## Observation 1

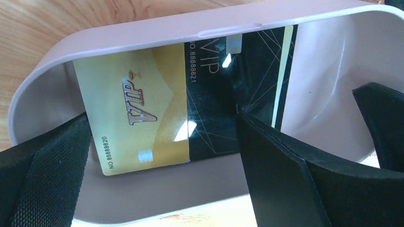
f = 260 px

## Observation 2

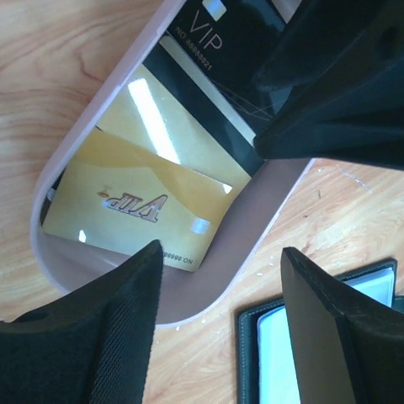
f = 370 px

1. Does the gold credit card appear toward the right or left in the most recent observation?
left
